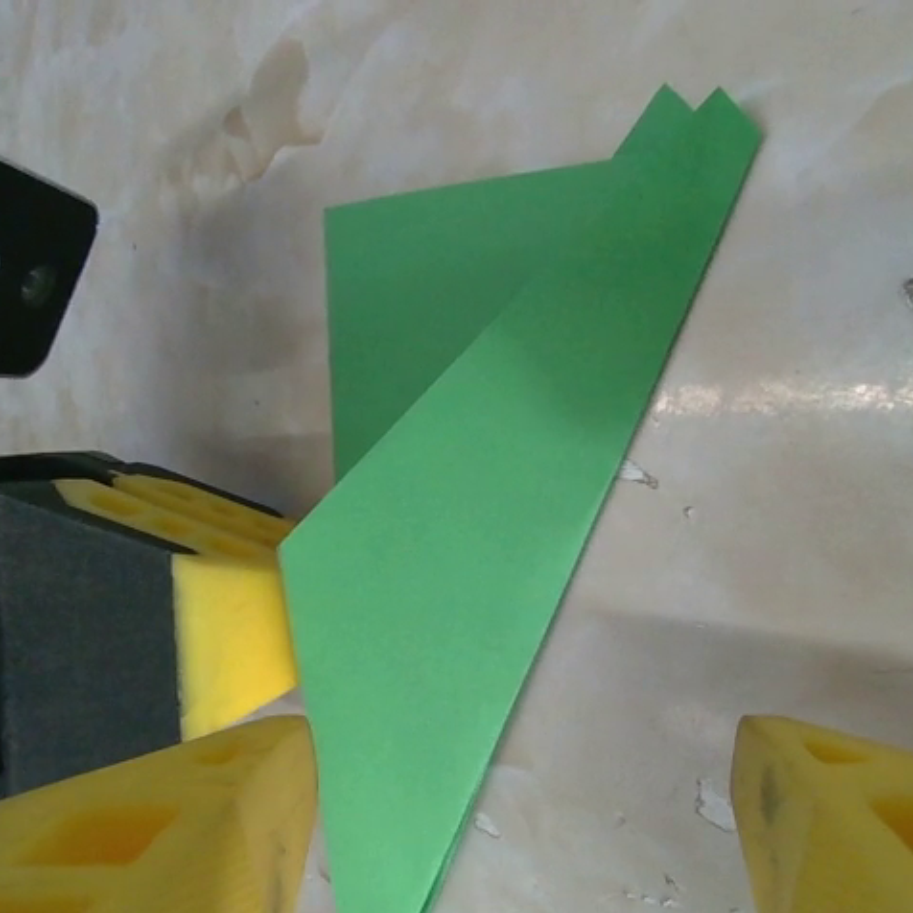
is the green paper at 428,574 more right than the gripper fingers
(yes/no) No.
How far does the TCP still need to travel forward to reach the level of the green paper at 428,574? 4.5 centimeters.
